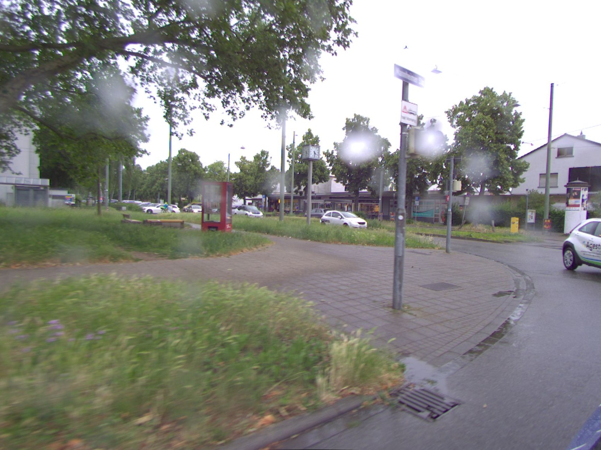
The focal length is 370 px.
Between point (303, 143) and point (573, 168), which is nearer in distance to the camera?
point (303, 143)

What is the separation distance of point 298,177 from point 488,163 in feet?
95.5

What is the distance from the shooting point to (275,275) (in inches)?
308

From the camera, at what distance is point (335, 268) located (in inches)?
357

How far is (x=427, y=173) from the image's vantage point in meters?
41.2

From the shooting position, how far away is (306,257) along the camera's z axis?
419 inches

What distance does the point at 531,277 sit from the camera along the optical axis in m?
9.30

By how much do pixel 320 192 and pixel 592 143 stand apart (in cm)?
3768

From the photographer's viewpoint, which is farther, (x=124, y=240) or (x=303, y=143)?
(x=303, y=143)

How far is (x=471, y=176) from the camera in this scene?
3478cm

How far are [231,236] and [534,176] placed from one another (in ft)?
127

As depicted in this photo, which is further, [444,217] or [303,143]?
[444,217]

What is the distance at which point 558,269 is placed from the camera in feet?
34.4

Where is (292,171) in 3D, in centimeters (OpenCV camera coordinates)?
(-109, -712, 5137)

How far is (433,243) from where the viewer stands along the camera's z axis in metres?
16.3

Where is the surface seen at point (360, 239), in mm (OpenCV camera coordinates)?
(2603, 575, 15992)

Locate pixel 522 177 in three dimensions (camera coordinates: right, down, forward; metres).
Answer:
(20.17, -4.13, 33.22)

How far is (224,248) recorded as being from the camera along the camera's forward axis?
1053cm

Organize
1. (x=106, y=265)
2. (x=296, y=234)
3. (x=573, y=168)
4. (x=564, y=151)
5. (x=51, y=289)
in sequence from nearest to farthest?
(x=51, y=289) < (x=106, y=265) < (x=296, y=234) < (x=573, y=168) < (x=564, y=151)

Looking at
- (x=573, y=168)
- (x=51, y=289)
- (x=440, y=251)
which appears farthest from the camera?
(x=573, y=168)

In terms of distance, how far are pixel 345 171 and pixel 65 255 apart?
3947cm

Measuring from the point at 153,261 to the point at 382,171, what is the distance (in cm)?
3841

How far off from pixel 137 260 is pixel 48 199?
38.1m
